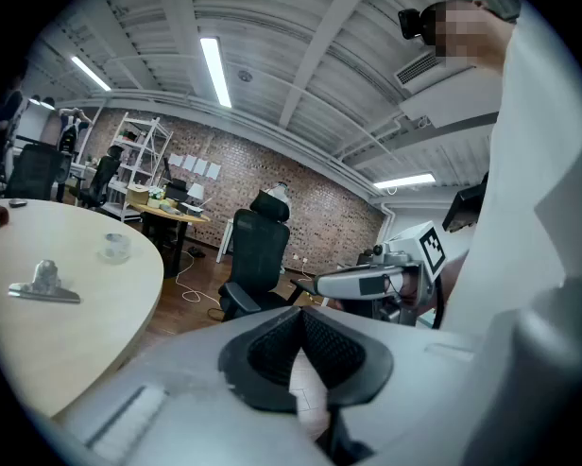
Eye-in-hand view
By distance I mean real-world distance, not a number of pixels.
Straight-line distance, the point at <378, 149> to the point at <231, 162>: 2.68 m.
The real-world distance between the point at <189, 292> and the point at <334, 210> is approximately 3.04 m.
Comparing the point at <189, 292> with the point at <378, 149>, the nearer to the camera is the point at <189, 292>.
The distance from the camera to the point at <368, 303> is 0.16 m.
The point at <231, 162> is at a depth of 2.46 m.
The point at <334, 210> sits 3.17 m from the camera.
